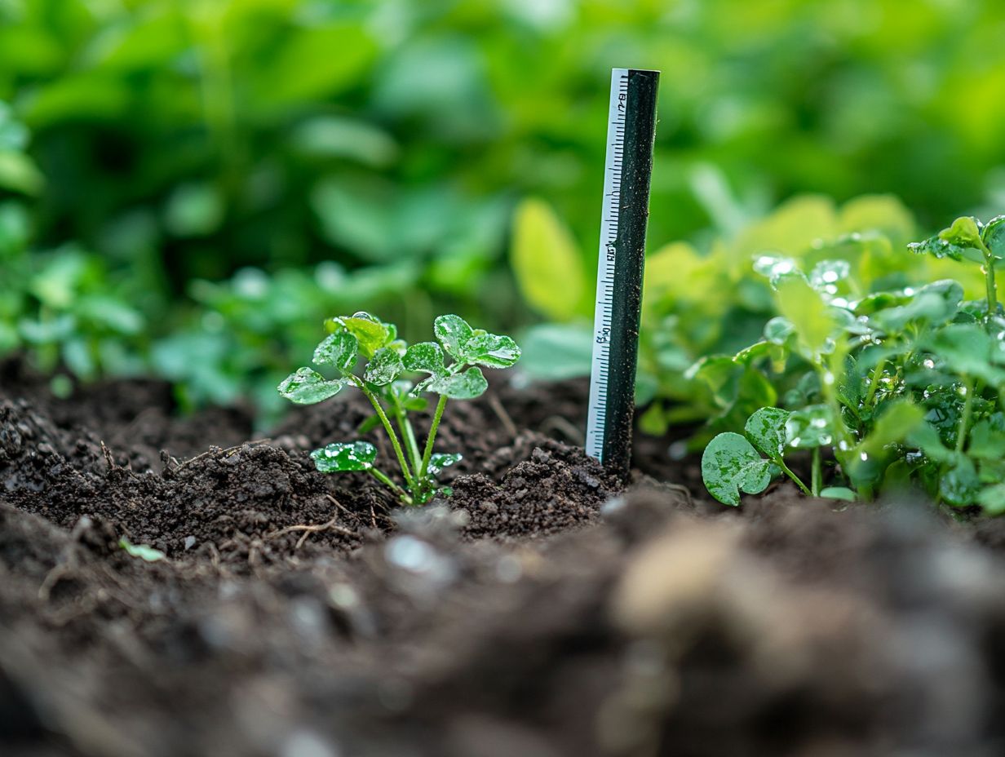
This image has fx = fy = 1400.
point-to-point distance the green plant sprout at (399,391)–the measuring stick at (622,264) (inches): 3.4
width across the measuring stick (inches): 0.6
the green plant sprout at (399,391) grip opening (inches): 2.9
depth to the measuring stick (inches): 18.3
